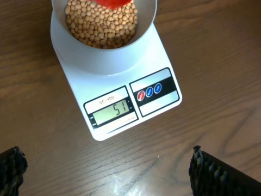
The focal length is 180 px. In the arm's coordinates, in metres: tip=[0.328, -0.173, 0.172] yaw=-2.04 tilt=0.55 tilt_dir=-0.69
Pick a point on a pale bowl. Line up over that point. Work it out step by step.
Pale bowl: at (96, 59)
Spot straight below the gripper: (93, 131)
Error right in the image ≈ 0.000 m
Error up in the image ≈ 0.092 m
Image right, in the arm's axes = (cos(yaw), sin(yaw)) = (cos(-2.04), sin(-2.04)) = (-0.452, -0.892)
Image up, in the arm's axes = (-sin(yaw), cos(yaw)) = (0.892, -0.452)
Move = error right · image right + error up · image up = 0.000 · (-0.452, -0.892) + 0.092 · (0.892, -0.452) = (0.082, -0.042) m
Goal = tip + move = (0.328, -0.173) + (0.082, -0.042) = (0.410, -0.215) m
Length of the move = √(0.082² + (-0.042)²) = 0.092 m
Lined up before the move (within 0.02 m)? 0.092 ≥ 0.02, so no
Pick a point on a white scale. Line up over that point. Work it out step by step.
White scale: at (154, 59)
Spot straight below the gripper: (93, 131)
Error right in the image ≈ 0.090 m
Error up in the image ≈ 0.107 m
Image right, in the arm's axes = (cos(yaw), sin(yaw)) = (cos(-2.04), sin(-2.04)) = (-0.452, -0.892)
Image up, in the arm's axes = (-sin(yaw), cos(yaw)) = (0.892, -0.452)
Move = error right · image right + error up · image up = 0.090 · (-0.452, -0.892) + 0.107 · (0.892, -0.452) = (0.055, -0.129) m
Goal = tip + move = (0.328, -0.173) + (0.055, -0.129) = (0.383, -0.302) m
Length of the move = √(0.055² + (-0.129)²) = 0.140 m
Lined up before the move (within 0.02 m)? 0.140 ≥ 0.02, so no
